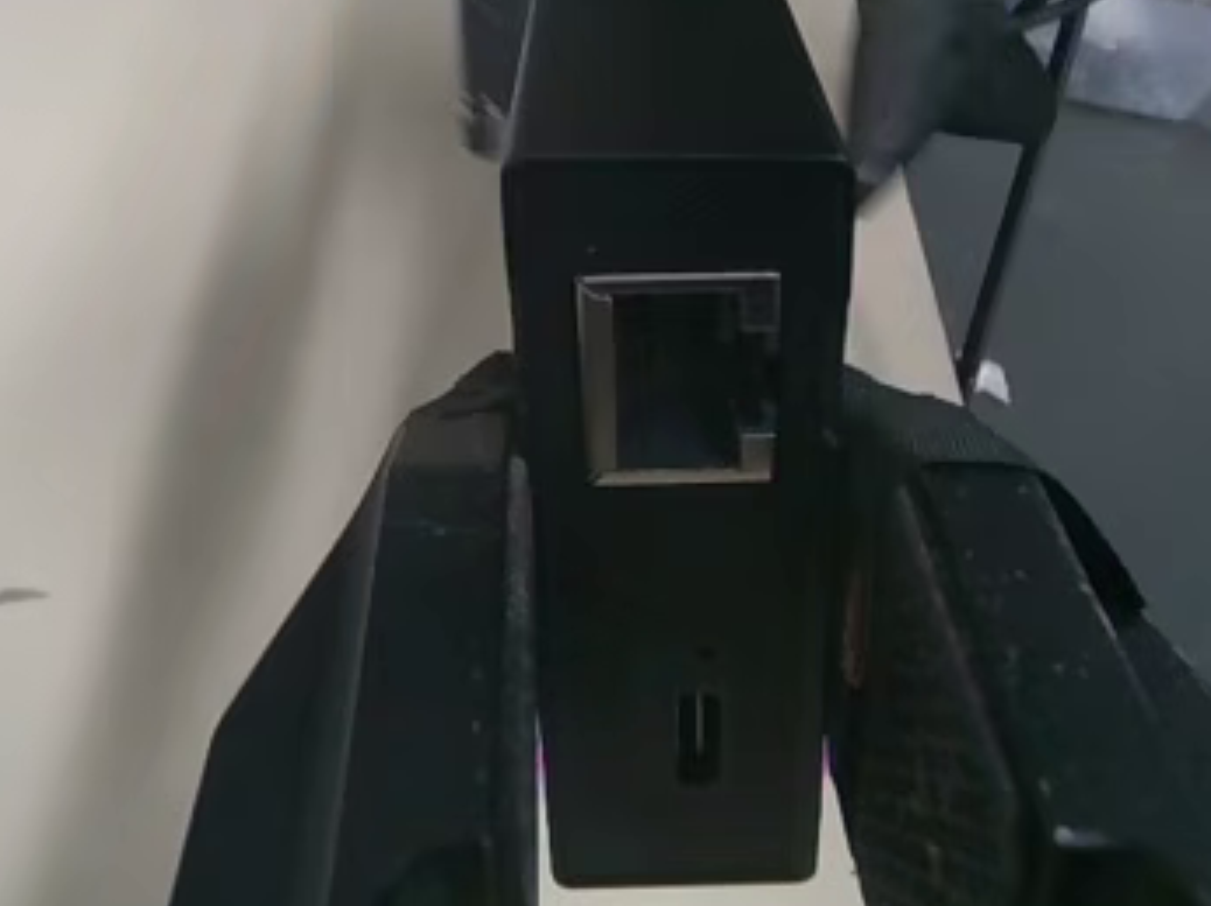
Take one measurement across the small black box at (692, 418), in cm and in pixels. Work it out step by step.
Actual size ≈ 1.8 cm
Edges: (523, 418), (838, 418)
Size in the image = 838 − 523 = 315 px
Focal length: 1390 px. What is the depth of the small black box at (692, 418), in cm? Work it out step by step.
Depth = focal length × actual size / size in the image = 1390 × 1.8 / 315 = 7.9 cm
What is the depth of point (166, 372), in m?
0.233
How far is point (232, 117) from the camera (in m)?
0.293
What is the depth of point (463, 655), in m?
0.065
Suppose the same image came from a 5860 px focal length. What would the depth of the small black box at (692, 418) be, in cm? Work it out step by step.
Depth = focal length × actual size / size in the image = 5860 × 1.8 / 315 = 33.5 cm
